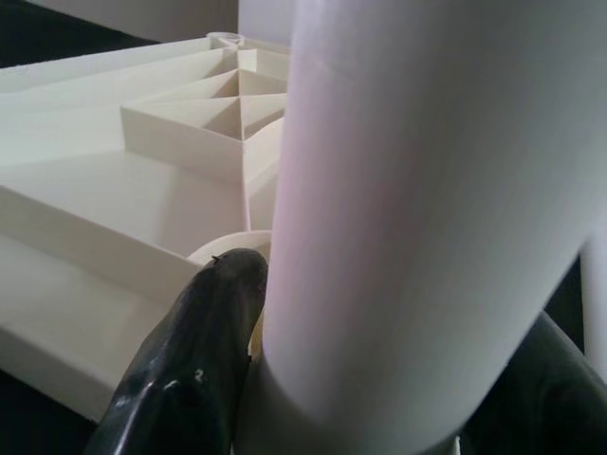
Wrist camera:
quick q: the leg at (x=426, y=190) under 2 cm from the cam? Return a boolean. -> false
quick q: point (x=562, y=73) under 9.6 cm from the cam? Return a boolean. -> true
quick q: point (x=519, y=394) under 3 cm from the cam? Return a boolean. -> false
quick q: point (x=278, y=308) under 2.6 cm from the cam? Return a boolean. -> false
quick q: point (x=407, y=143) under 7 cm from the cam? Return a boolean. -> true
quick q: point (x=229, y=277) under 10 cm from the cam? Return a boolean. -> true
